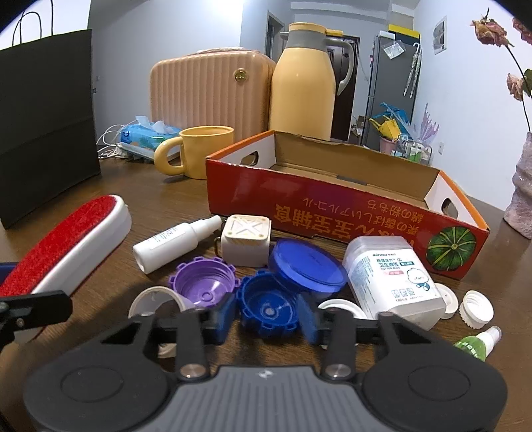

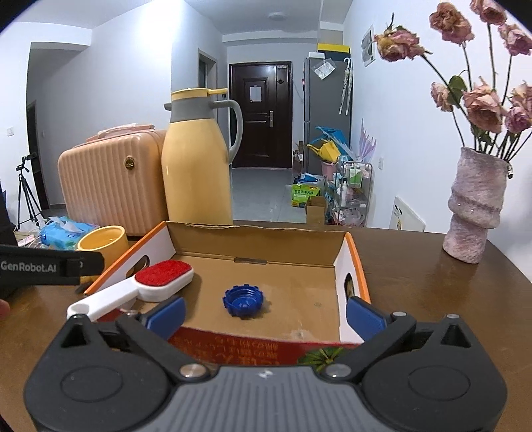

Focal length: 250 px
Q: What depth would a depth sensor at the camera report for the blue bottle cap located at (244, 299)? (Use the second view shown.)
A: roughly 33.0 centimetres
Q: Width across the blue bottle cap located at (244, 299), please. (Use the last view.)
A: roughly 5.4 centimetres
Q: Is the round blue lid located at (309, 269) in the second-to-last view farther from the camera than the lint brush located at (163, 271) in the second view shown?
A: no
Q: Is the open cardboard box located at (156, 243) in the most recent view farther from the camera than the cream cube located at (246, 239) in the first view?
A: yes
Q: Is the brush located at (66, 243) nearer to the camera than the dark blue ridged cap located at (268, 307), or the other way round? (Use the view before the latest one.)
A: the brush
